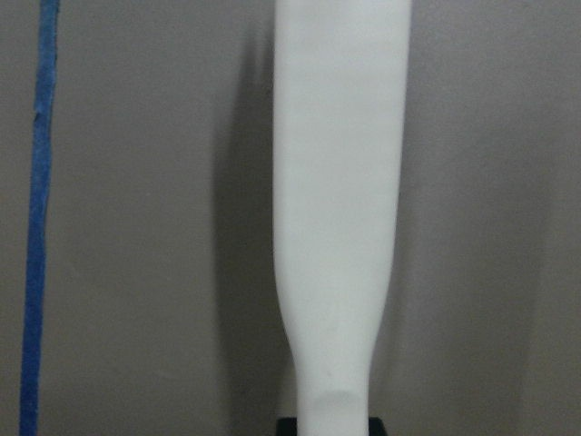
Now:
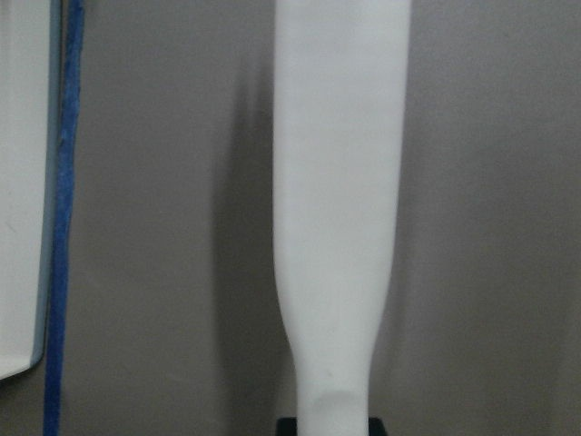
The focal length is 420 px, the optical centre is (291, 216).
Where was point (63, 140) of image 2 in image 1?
[38, 113]
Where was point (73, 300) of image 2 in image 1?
[52, 291]
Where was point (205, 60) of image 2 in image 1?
[198, 25]
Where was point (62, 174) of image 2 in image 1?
[37, 152]
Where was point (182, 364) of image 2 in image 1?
[173, 360]
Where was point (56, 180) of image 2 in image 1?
[31, 158]
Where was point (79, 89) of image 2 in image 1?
[56, 56]
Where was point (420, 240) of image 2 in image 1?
[431, 226]
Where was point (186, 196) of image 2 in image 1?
[177, 177]
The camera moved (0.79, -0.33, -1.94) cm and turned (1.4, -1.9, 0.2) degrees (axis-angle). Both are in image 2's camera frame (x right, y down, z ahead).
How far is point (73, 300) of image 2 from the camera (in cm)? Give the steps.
In image 1: (52, 291)
Lens distortion: small
With the camera's turn undone = (52, 291) rotated by (-1.4, 1.9, -0.2) degrees = (69, 301)
Shift in x = 69 − 73 = -4 px, too small to triangulate
Depth by eye ≈ 24.2 cm
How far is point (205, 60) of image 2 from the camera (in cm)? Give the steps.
In image 1: (198, 25)
Lens distortion: small
With the camera's turn undone = (198, 25) rotated by (-1.4, 1.9, -0.2) degrees = (213, 39)
Shift in y = 39 − 60 = -21 px
Pixels from centre = 39 − 216 = -177 px
Depth = (focal length × move down − pixels from centre × move ahead) / shift = (420 × (-0.33) − (-177) × (-1.94)) / (-21) = (-138.6 − 343.38) / (-21) = -481.98 / (-21) = 23.0 cm
